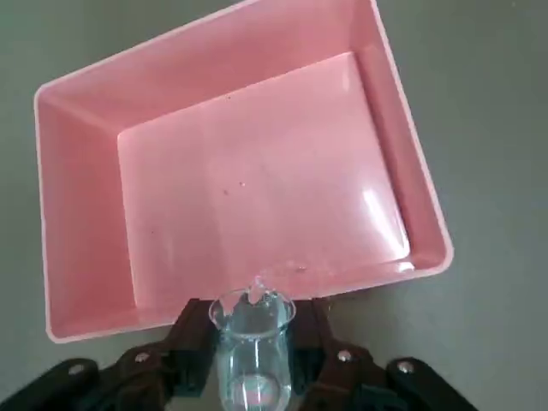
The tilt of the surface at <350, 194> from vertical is 90°.
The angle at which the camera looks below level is 72°.
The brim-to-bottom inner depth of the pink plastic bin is 0.100 m.
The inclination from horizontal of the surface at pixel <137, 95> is 88°.
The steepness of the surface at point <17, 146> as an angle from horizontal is 0°.
